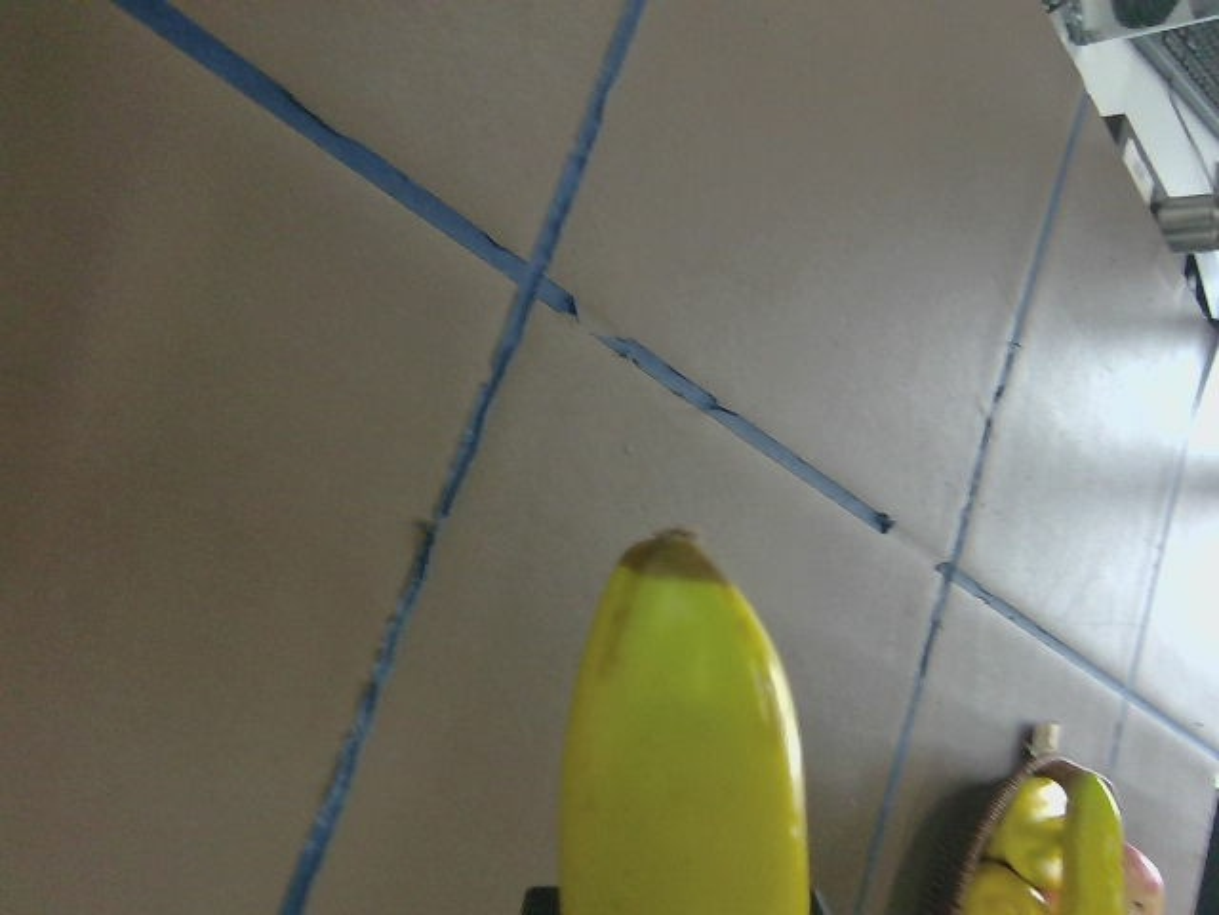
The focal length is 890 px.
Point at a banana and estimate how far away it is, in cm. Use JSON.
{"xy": [682, 771], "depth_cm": 13.5}
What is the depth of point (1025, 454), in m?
0.68
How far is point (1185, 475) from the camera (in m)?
0.93
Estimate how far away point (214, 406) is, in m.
0.29
